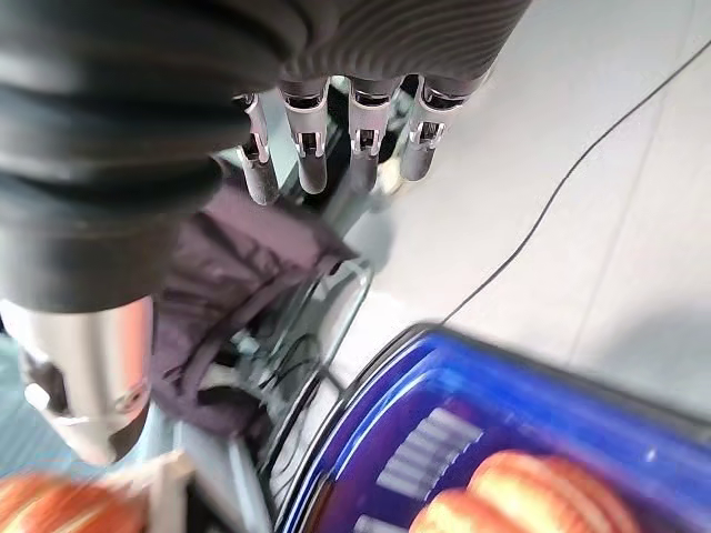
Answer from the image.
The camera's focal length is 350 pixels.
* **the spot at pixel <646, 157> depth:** 25.2 inches
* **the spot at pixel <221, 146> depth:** 2.3 inches
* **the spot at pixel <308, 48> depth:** 2.5 inches
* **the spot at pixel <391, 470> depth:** 13.3 inches
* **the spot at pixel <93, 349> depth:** 2.4 inches
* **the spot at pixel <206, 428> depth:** 35.8 inches
